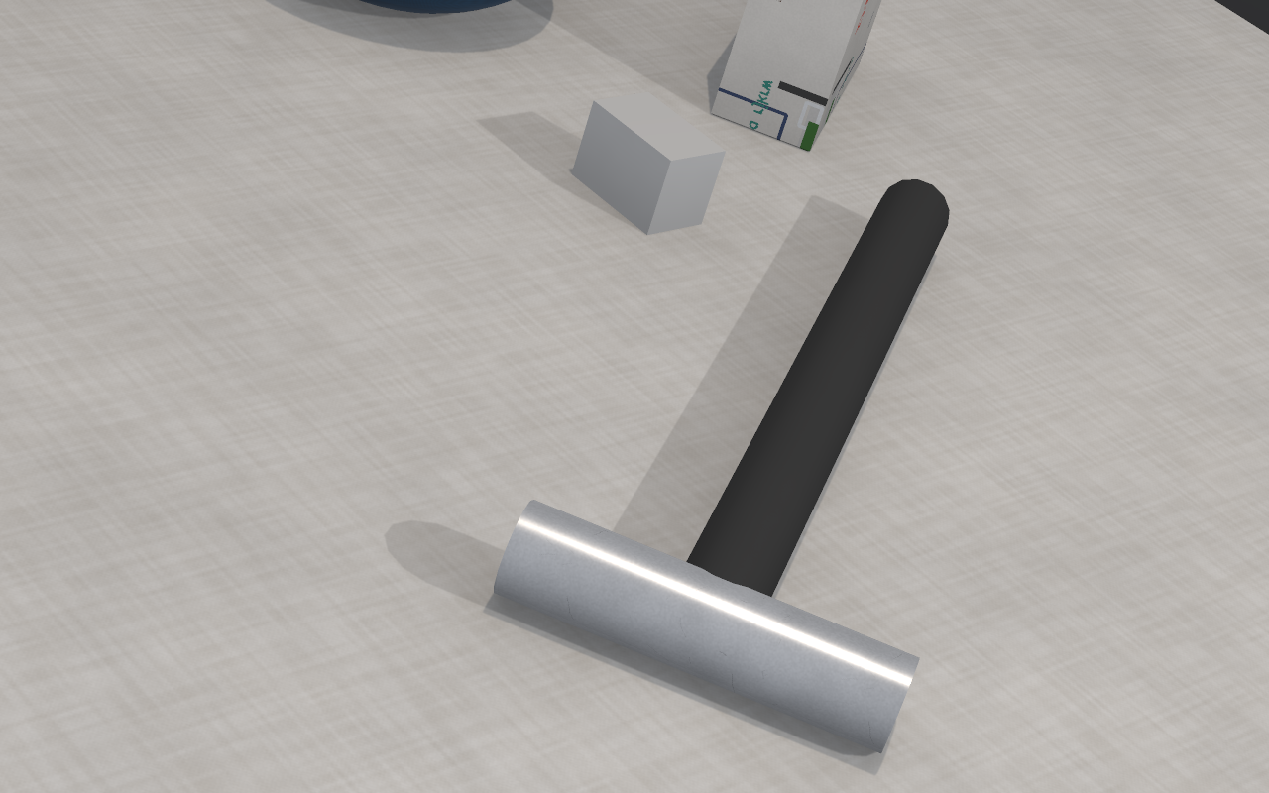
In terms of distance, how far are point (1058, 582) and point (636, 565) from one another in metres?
0.159

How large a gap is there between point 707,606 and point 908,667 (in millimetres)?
54

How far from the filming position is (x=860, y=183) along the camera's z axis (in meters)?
1.013

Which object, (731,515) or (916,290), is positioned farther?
(916,290)

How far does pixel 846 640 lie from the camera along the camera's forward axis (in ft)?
2.375

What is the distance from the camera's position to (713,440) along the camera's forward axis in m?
0.839

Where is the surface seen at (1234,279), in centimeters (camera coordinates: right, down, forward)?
(22.2, -4.3, 103.2)

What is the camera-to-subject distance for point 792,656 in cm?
72.0

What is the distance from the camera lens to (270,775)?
0.660m

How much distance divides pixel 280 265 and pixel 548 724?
8.34 inches

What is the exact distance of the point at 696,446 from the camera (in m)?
0.833

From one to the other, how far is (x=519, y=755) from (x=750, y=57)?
39.0cm

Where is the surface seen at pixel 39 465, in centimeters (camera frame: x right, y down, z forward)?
(-15.7, 1.8, 73.6)

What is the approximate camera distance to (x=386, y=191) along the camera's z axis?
2.989 feet

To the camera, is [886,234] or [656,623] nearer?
[656,623]

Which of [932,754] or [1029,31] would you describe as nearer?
[932,754]

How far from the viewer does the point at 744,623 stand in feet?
2.369
